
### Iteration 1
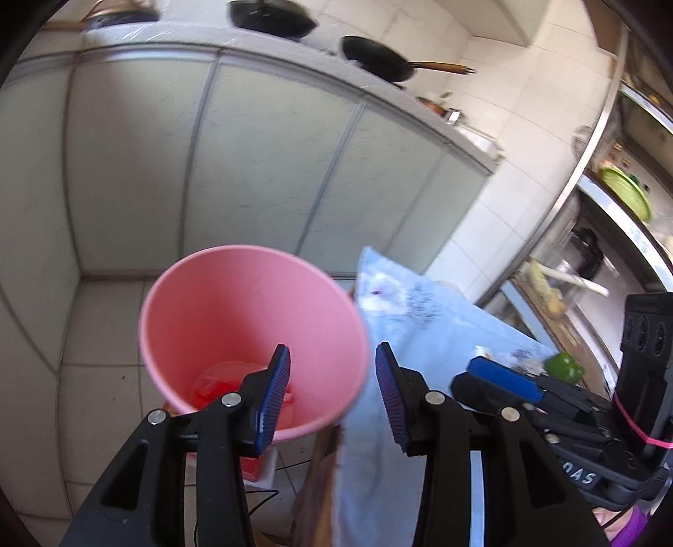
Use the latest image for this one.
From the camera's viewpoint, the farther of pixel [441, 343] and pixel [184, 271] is pixel [441, 343].

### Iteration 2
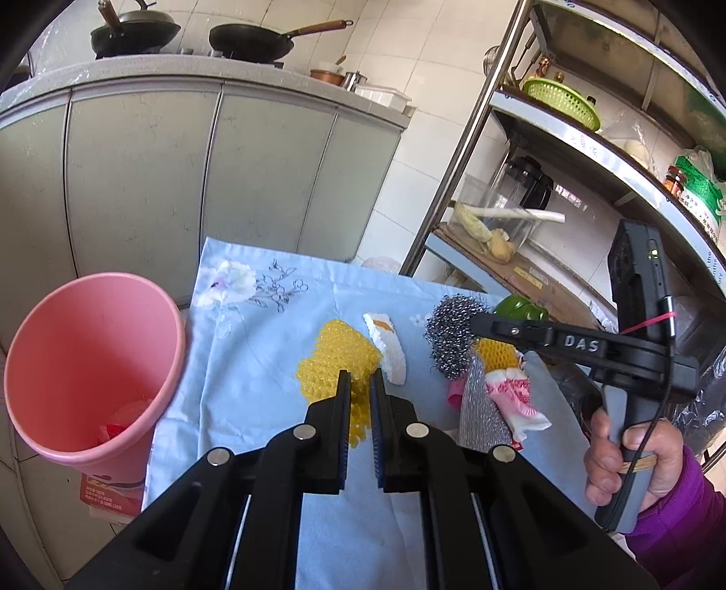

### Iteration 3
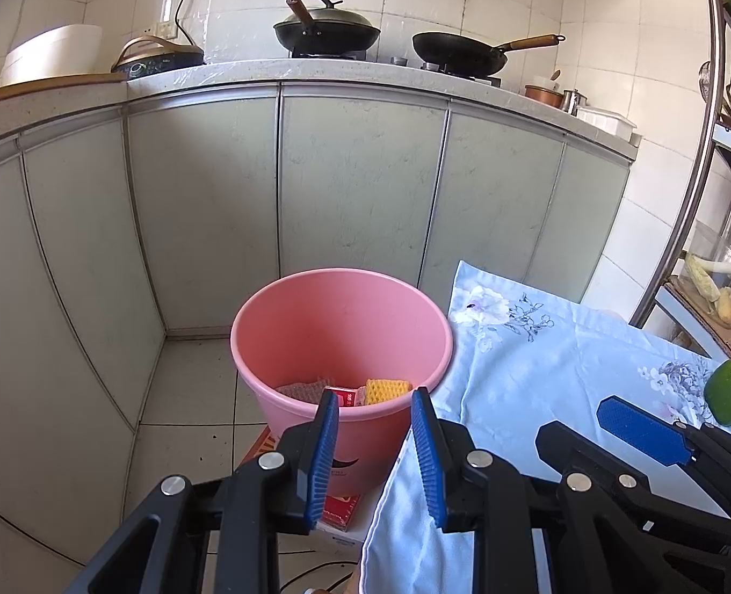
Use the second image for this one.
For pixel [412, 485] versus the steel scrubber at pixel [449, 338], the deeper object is the steel scrubber at pixel [449, 338].
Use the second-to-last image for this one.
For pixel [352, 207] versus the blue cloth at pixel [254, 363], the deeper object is pixel [352, 207].
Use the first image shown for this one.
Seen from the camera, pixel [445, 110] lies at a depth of 101.1 centimeters.
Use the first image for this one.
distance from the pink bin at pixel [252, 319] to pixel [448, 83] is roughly 161.4 centimeters
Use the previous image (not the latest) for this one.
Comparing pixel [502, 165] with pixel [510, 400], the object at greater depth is pixel [502, 165].
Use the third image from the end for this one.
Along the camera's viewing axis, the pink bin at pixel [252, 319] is 36.7 centimeters out.
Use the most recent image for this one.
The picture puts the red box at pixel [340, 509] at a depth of 37.7 centimeters.
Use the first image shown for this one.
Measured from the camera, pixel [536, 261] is 59.5 centimeters away.
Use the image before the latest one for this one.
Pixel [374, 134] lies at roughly 91.5 centimeters from the camera.
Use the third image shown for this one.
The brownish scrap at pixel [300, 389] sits 44.4 centimeters from the camera.
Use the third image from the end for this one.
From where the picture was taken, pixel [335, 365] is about 28.4 centimeters away.
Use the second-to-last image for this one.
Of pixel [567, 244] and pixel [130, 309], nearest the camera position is pixel [130, 309].
